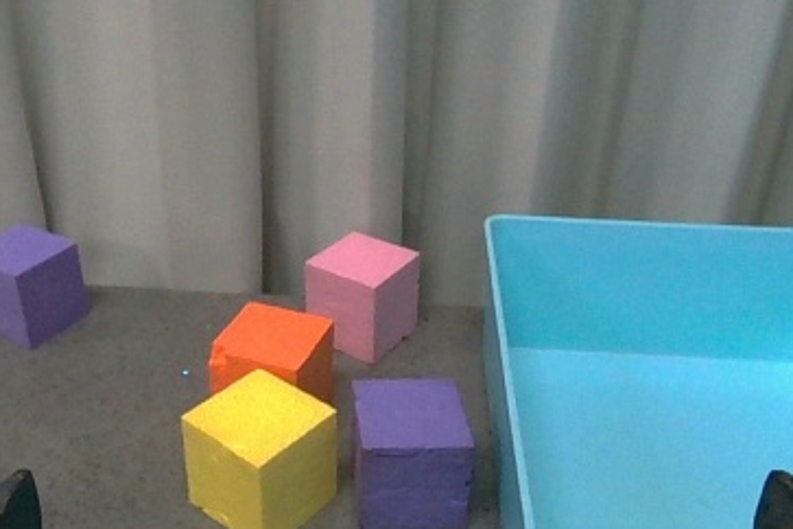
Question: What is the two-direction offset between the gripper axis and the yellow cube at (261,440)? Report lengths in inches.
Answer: The in-plane displacement from the gripper axis to the yellow cube at (261,440) amounts to 1.3 in left and 8.4 in down.

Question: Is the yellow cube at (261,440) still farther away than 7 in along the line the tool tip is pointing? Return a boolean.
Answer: true

